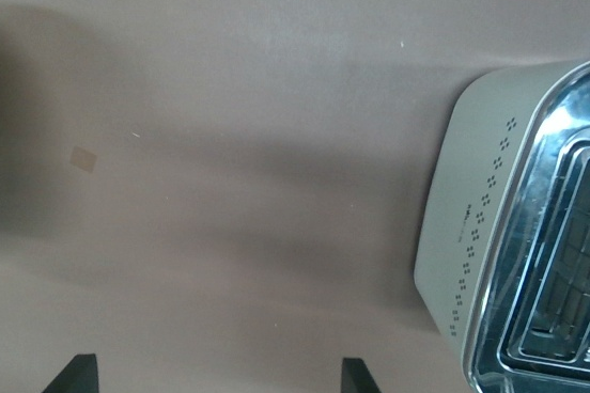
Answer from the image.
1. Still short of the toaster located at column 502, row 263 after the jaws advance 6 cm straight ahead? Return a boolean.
true
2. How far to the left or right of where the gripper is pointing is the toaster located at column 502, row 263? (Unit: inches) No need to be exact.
7 in to the right
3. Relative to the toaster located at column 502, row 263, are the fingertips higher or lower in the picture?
lower
